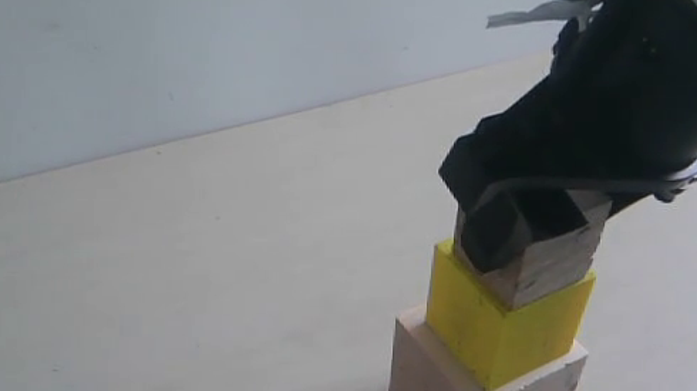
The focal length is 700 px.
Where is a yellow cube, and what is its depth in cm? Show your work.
Pixel: (498, 343)
Edges: (428, 306), (574, 338)
Span in the image = sqrt((574 - 428)^2 + (338 - 306)^2) = 149 px
True span: about 8.0 cm
Distance from the camera = focal length * true span / span in the image = 700 * 8.0 / 149 = 37.6 cm
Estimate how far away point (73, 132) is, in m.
0.61
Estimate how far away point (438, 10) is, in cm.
73.5
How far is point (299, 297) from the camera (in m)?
0.52
